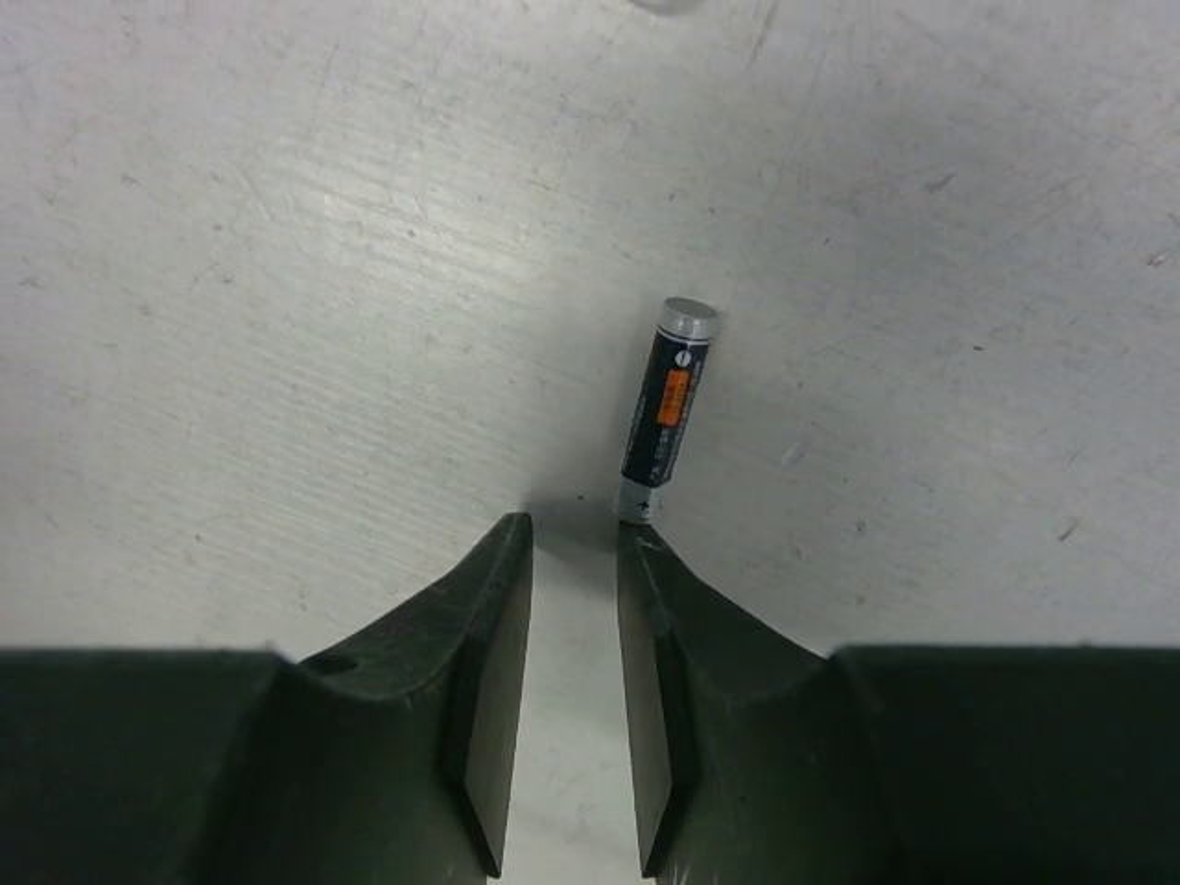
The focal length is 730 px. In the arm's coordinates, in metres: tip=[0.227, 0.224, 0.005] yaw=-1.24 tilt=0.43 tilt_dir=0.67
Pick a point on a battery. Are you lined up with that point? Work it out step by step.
Battery: at (690, 323)
Going straight down, the gripper lands at: (573, 525)
Offset right in the image ≈ 0.021 m
Offset up in the image ≈ 0.046 m
Image right, in the arm's axes = (cos(yaw), sin(yaw)) = (cos(-1.24), sin(-1.24)) = (0.325, -0.946)
Image up, in the arm's axes = (-sin(yaw), cos(yaw)) = (0.946, 0.325)
Move = offset right × image right + offset up × image up = 0.021 × (0.325, -0.946) + 0.046 × (0.946, 0.325) = (0.050, -0.005) m
Goal = tip + move = (0.227, 0.224) + (0.050, -0.005) = (0.277, 0.219) m
Length of the move = √(0.050² + (-0.005)²) = 0.050 m
Lined up (within 0.02 m)? 0.050 ≥ 0.02, so no
